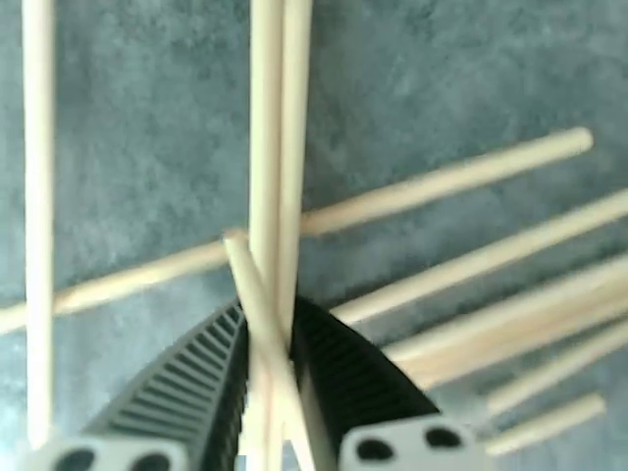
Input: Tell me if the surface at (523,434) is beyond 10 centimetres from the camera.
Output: yes
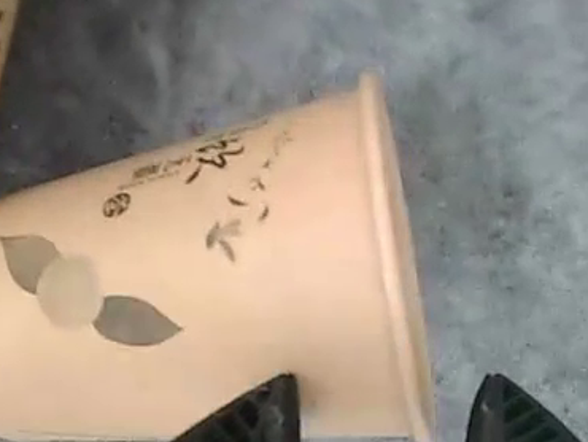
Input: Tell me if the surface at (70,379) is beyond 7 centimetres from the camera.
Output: yes
